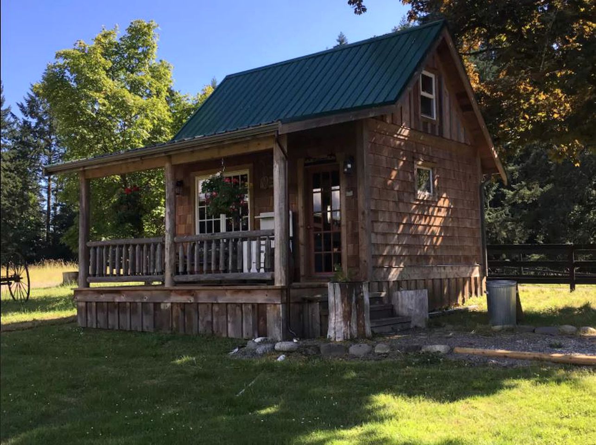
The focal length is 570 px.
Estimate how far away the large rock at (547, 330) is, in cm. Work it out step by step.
Edges: (534, 330), (558, 330)
True size ≈ 35.8 cm
Apparent size = 558 - 534 = 24 px
Distance from the camera = focal length · true size / apparent size = 570 · 35.8 / 24 = 850.2 cm
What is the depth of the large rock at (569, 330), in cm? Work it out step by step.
Edges: (558, 328), (577, 330)
True size ≈ 27.2 cm
Apparent size = √((577 - 558)² + (330 - 328)²) = 19 px
Distance from the camera = focal length · true size / apparent size = 570 · 27.2 / 19 = 816.0 cm
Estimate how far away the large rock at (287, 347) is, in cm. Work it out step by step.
Edges: (274, 346), (298, 346)
True size ≈ 31.5 cm
Apparent size = 298 - 274 = 24 px
Distance from the camera = focal length · true size / apparent size = 570 · 31.5 / 24 = 748.1 cm
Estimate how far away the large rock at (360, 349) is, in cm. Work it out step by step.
Edges: (348, 350), (372, 349)
True size ≈ 29.6 cm
Apparent size = √((372 - 348)² + (350 - 349)²) = 24 px
Distance from the camera = focal length · true size / apparent size = 570 · 29.6 / 24 = 703.0 cm
